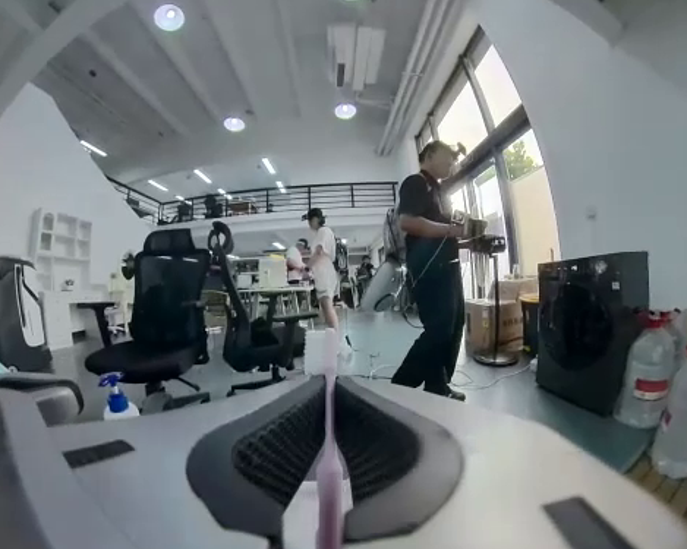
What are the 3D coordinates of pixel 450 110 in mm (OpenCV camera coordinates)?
(2304, -3434, 3815)

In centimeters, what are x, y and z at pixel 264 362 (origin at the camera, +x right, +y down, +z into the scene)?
(-42.8, 48.4, 113.2)

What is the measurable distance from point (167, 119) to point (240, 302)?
7791 millimetres

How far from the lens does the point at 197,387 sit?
1.06 metres

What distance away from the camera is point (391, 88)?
459.3 cm

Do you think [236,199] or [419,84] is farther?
[236,199]

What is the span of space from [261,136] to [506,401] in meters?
8.21

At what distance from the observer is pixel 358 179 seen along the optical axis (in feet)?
22.04

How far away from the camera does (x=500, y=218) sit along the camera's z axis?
2931mm

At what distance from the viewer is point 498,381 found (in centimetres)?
143.8

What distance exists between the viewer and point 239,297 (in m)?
1.09

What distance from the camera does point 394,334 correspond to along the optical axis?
10.344 ft

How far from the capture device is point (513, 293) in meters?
2.13

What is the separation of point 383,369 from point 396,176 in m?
6.43

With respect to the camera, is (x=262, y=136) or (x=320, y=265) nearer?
(x=320, y=265)

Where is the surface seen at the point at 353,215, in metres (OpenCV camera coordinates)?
(0.319, -1.766, 6.571)

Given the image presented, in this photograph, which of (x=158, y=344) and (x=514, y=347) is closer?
(x=158, y=344)

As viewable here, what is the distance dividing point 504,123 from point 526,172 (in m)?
0.80

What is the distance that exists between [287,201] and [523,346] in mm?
6798

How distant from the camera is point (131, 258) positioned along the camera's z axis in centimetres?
360.5

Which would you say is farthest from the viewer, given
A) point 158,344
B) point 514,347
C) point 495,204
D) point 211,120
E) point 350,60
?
point 211,120

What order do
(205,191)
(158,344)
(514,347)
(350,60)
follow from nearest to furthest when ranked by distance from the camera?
(158,344) → (514,347) → (350,60) → (205,191)

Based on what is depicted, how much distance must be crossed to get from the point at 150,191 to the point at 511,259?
35.281 ft
